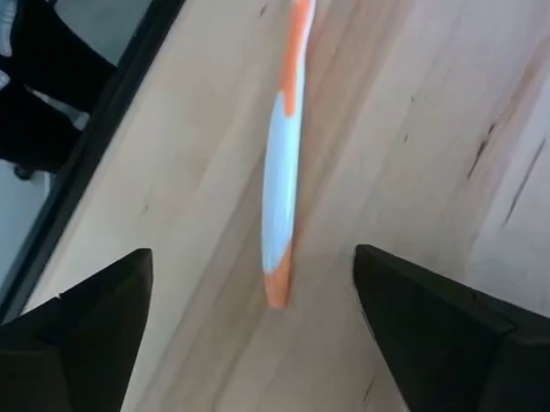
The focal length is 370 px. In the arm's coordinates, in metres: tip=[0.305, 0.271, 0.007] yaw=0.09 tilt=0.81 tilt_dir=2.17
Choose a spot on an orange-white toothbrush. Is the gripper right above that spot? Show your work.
Orange-white toothbrush: pixel (285, 129)
Where the gripper would land: (266, 267)
Error right in the image ~ 0.009 m
Error up in the image ~ 0.042 m
Image right, in the arm's axes = (cos(yaw), sin(yaw)) = (cos(0.09), sin(0.09)) = (0.996, 0.090)
Image up, in the arm's axes = (-sin(yaw), cos(yaw)) = (-0.090, 0.996)
Move = error right * image right + error up * image up = 0.009 * (0.996, 0.090) + 0.042 * (-0.090, 0.996) = (0.005, 0.043) m
New position = tip + move = (0.305, 0.271) + (0.005, 0.043) = (0.310, 0.314) m
Distance to move = sqrt(0.005**2 + 0.043**2) = 0.043 m
Lined up (within 0.02 m)? 0.043 >= 0.02, so no
